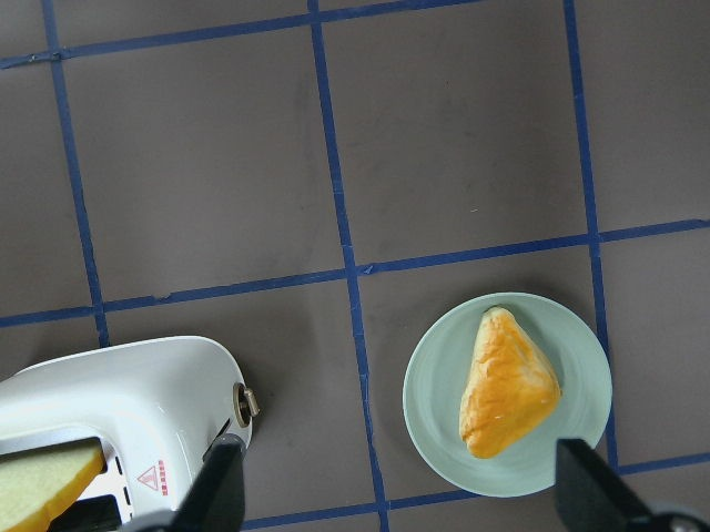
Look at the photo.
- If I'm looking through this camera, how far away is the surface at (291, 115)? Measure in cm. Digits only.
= 48.5
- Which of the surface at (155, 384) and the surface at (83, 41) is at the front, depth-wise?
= surface at (155, 384)
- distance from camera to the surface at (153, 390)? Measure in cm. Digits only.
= 35.8
